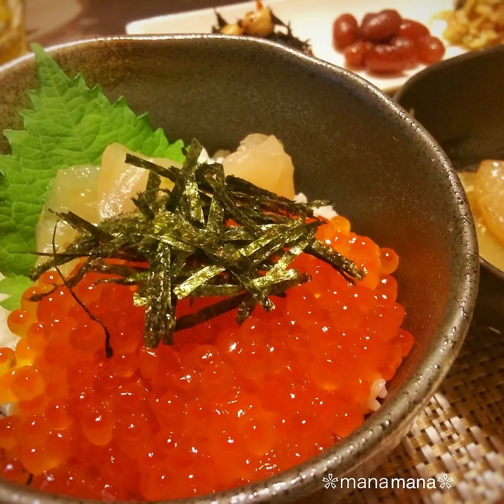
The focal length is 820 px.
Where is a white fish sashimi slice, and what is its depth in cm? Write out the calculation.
Pixel: (67, 199)
Edges: (38, 262), (90, 166)
Apparent span = √((90 - 38)² + (262 - 166)²) = 109 px
Physical span ≈ 3.0 cm
Distance from the camera = focal length · physical span / apparent span = 820 · 3.0 / 109 = 22.6 cm
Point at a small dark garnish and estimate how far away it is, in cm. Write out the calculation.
Pixel: (199, 245)
Edges: (33, 269), (351, 261)
Apparent span = √((351 - 33)² + (269 - 261)²) = 318 px
Physical span ≈ 7.7 cm
Distance from the camera = focal length · physical span / apparent span = 820 · 7.7 / 318 = 19.9 cm
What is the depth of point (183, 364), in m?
0.185
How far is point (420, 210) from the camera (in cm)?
21.1
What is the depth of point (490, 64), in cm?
28.3
